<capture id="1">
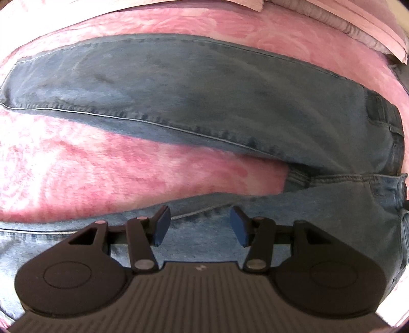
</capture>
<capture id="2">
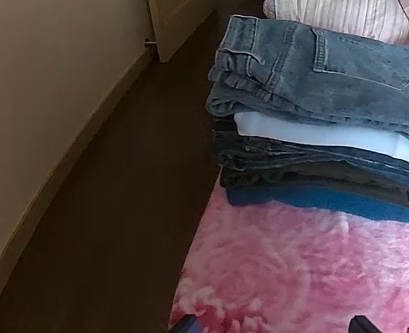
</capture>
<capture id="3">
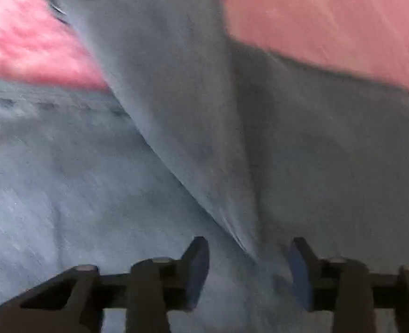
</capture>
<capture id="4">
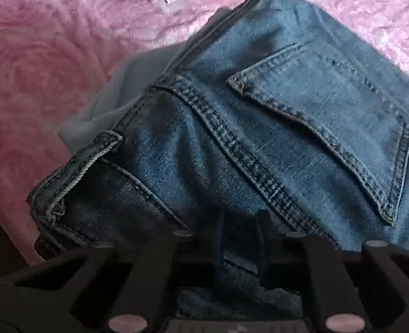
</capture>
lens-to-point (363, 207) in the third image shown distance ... 25cm
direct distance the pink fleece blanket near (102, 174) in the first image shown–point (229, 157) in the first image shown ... 15cm
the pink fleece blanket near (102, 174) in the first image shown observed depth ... 20cm
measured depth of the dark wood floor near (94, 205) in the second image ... 140cm
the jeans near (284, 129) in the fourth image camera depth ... 18cm
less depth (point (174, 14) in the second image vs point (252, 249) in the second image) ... Point (252, 249) in the second image
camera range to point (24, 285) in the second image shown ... 120cm
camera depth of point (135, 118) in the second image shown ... 172cm
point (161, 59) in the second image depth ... 202cm
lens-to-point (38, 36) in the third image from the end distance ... 124cm
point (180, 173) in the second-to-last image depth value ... 22cm
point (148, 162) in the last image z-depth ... 16cm
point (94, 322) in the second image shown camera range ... 108cm
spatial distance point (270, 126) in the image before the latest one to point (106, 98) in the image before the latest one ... 12cm
